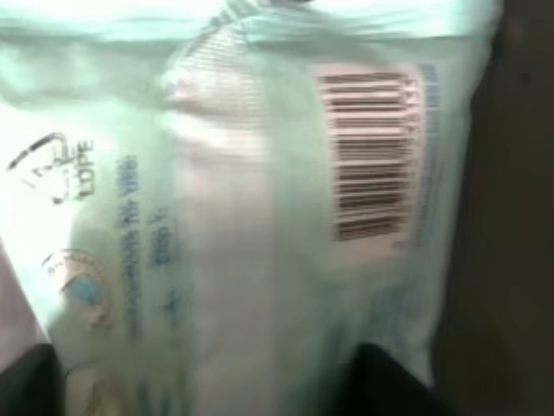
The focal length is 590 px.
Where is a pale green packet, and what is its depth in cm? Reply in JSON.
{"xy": [213, 128], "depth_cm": 8.1}
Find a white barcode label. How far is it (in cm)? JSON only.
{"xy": [373, 95], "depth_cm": 8.3}
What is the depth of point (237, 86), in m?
0.08
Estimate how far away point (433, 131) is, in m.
0.09
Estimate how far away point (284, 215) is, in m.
0.08
